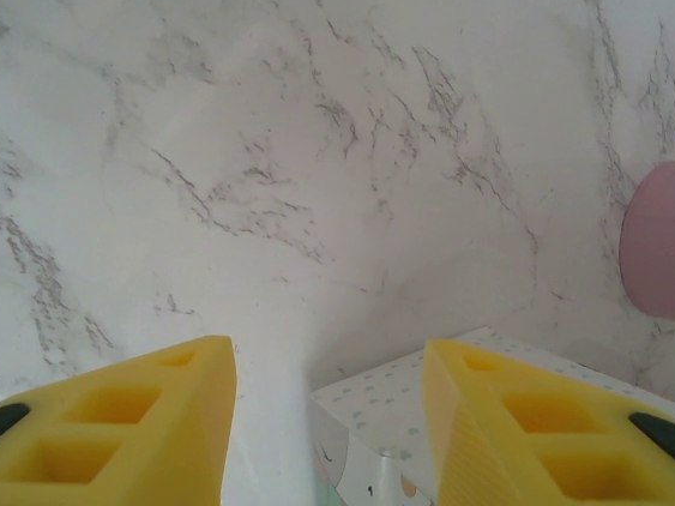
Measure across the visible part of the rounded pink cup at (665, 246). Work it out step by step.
Real span ~ 9.7 cm
Edge pixels: (665, 163), (665, 317)
Apparent span = 317 - 163 = 154 px
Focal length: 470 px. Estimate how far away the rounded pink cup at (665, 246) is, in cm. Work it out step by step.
Depth = focal length * real span / apparent span = 470 * 9.7 / 154 = 29.6 cm
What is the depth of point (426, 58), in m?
0.217
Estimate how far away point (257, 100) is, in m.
0.186
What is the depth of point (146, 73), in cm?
16.8
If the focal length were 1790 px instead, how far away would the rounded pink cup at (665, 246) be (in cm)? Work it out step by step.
Depth = focal length * real span / apparent span = 1790 * 9.7 / 154 = 112.7 cm
